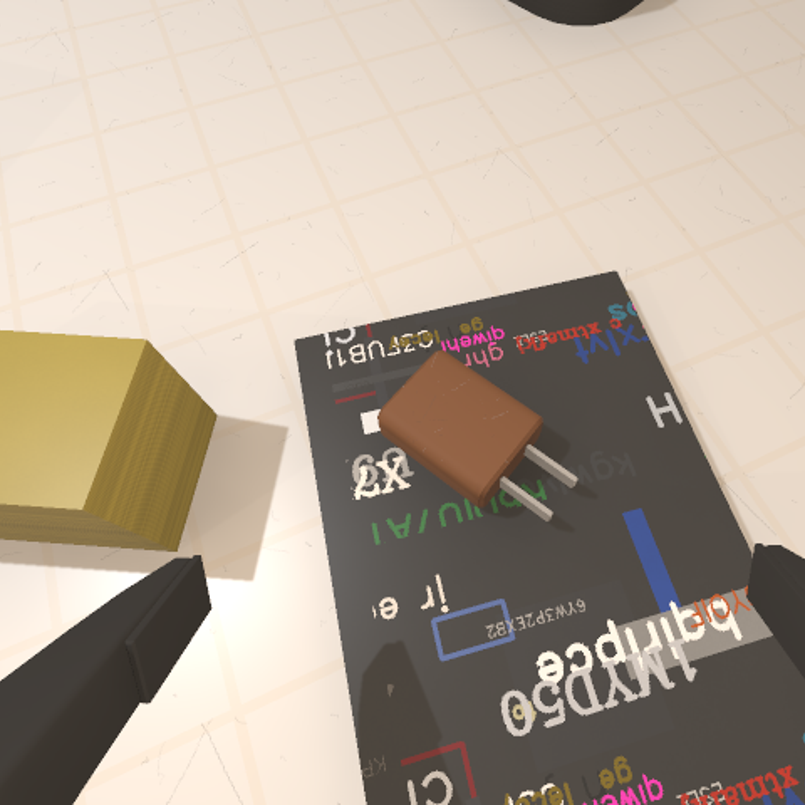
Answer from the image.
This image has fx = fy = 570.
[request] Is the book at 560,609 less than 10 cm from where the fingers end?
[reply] yes
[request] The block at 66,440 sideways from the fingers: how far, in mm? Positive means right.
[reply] -102
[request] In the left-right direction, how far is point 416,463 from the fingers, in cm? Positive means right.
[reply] -1.8
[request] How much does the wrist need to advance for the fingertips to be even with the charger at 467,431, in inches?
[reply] 2.3
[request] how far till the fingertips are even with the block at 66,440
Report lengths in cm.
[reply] 3.6
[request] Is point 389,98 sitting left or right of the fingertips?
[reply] left
